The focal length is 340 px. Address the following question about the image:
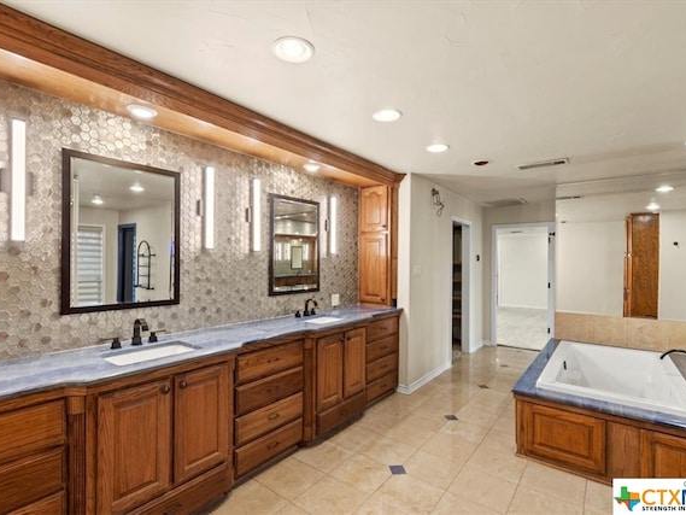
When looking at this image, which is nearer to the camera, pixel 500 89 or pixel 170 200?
pixel 500 89

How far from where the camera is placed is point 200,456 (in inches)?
77.5

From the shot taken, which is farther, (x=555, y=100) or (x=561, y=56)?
(x=555, y=100)

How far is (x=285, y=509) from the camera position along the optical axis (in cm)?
202

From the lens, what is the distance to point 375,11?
51.7 inches

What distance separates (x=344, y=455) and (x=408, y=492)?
0.58 metres

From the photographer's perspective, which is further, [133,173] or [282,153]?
[282,153]

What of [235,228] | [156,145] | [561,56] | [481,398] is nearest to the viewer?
[561,56]

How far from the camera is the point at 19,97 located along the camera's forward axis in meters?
1.73

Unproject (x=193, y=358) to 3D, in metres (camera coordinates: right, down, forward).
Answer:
(-0.83, 0.56, 1.88)

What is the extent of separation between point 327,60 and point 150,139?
1.38 m

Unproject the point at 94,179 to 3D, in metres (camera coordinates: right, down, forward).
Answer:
(-1.50, -0.47, 2.04)

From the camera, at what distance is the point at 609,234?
396 cm

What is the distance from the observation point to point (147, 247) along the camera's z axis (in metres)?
2.31

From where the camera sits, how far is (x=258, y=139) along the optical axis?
2.42 meters

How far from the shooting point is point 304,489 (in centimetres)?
221

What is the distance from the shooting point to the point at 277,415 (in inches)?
97.1

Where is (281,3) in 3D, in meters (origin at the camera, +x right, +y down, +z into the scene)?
(-0.23, -0.94, 1.27)

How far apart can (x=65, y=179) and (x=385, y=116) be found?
1.96 metres

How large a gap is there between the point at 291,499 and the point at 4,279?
6.55 feet

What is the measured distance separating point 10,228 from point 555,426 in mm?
3614

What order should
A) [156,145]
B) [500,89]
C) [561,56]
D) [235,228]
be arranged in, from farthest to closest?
[235,228] > [156,145] > [500,89] > [561,56]

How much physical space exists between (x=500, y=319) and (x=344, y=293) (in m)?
6.44
